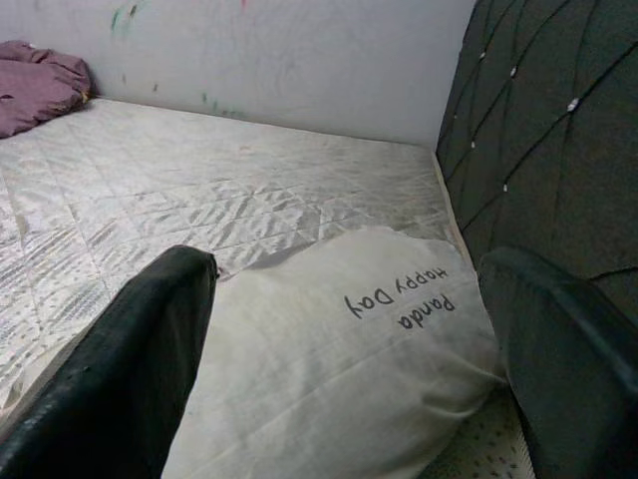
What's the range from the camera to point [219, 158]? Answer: 111.3 cm, roughly.
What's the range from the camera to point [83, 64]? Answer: 138.6 cm, roughly.
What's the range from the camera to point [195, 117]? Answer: 137.5 cm, roughly.
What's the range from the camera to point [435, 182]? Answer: 112.0 cm, roughly.
